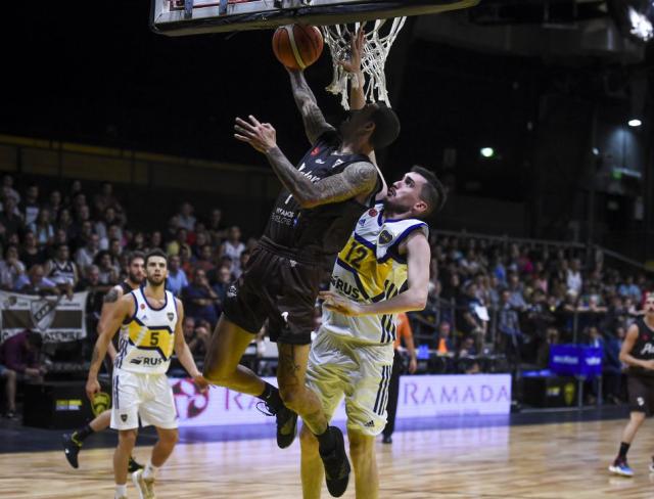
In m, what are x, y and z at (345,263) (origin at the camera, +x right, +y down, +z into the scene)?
(0.11, 0.08, 5.98)

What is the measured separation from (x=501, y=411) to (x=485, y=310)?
166 cm

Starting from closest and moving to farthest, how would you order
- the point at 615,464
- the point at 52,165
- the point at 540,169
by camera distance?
the point at 615,464
the point at 52,165
the point at 540,169

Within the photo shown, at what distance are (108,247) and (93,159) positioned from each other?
4.23m

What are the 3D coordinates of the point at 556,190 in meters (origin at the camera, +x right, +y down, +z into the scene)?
(5.55, -1.42, 25.38)

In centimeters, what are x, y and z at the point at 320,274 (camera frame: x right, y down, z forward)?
(-3, 13, 546)

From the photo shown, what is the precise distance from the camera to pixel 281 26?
562 centimetres

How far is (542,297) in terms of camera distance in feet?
64.0

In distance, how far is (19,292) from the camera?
1285 cm

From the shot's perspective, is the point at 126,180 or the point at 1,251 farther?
the point at 126,180

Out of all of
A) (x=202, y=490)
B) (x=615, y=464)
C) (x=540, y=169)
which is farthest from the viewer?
(x=540, y=169)

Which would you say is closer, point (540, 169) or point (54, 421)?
point (54, 421)

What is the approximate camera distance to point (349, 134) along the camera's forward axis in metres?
5.61

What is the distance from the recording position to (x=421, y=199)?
19.3 ft

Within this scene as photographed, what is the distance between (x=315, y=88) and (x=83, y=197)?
5415 millimetres

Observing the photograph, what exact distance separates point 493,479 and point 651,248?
62.7 feet

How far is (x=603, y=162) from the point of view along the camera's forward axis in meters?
26.1

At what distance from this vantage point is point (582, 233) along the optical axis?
2634 centimetres

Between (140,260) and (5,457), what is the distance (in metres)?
2.53

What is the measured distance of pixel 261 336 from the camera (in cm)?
1415

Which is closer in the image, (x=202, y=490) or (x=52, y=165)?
(x=202, y=490)

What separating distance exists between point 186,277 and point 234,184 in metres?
6.33

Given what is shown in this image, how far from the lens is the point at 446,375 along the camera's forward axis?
15.8 meters
